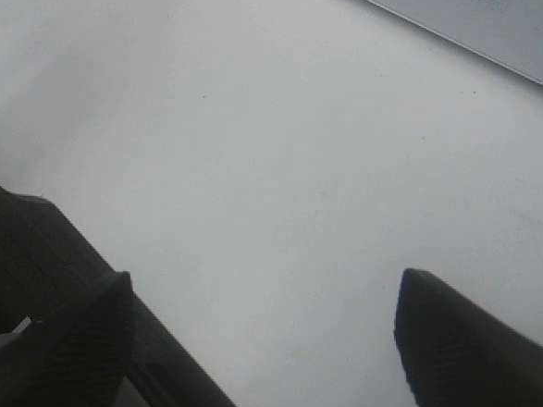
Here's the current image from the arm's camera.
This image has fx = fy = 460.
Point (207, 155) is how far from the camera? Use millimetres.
395 millimetres
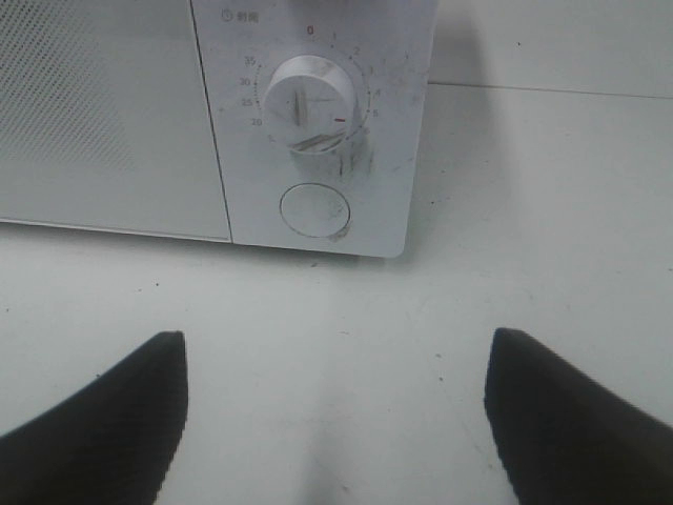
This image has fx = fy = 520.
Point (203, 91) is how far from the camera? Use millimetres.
228 millimetres
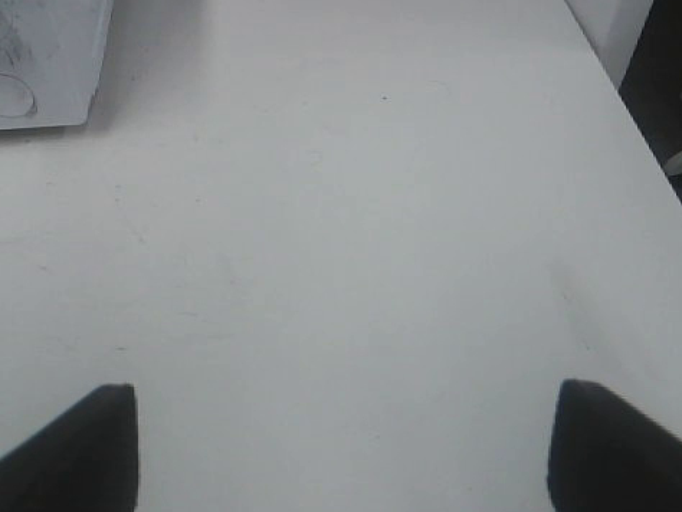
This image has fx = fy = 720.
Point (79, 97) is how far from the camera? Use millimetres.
491 millimetres
